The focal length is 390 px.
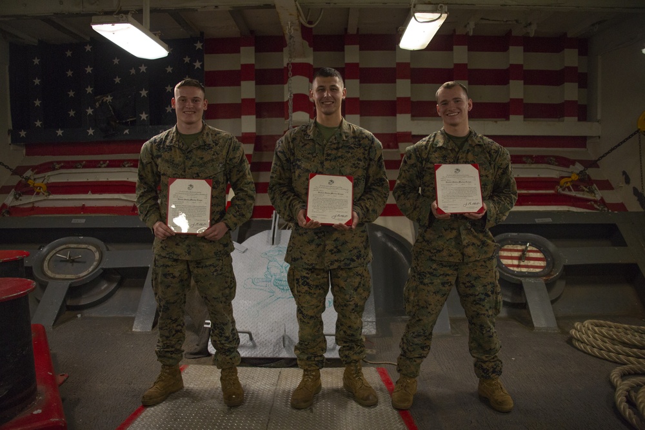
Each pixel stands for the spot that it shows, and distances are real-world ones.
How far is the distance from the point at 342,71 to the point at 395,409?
380cm

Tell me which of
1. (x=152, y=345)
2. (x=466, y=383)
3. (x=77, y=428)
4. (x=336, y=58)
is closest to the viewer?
(x=77, y=428)

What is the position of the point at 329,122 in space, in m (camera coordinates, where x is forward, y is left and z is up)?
(2.21, -0.04, 0.53)

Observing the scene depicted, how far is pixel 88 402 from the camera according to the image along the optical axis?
2.36 meters

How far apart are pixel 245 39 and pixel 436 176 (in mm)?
3449

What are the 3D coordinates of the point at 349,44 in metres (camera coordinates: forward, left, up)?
(4.61, -0.32, 2.01)

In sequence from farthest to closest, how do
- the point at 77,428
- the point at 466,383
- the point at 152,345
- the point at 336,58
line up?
the point at 336,58 > the point at 152,345 > the point at 466,383 > the point at 77,428

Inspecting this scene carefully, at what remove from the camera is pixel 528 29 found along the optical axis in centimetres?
451

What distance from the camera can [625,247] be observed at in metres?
3.92

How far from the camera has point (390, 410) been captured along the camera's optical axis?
216 centimetres

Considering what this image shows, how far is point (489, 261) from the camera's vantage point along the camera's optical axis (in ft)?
7.30

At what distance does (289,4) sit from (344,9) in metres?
1.15

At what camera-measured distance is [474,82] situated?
478cm

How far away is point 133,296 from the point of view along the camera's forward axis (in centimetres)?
394

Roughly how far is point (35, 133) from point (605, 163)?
6.84 metres

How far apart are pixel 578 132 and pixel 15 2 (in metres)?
6.11

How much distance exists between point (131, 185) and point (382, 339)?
336 centimetres

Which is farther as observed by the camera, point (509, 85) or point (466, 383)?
point (509, 85)

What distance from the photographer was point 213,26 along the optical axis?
4.46 metres

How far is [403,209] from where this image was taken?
2344 mm

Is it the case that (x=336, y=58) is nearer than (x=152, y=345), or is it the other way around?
(x=152, y=345)

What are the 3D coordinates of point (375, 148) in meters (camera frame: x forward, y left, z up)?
(2.24, -0.31, 0.38)

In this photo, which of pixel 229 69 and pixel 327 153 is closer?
pixel 327 153
